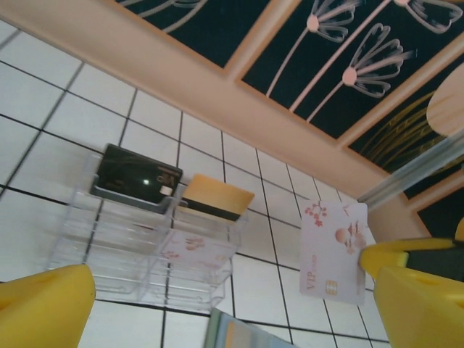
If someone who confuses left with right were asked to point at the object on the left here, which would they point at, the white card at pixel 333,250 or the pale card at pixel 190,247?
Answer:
The white card
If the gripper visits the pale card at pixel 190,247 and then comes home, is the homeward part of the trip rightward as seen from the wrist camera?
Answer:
Yes
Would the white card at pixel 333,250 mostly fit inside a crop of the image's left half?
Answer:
No
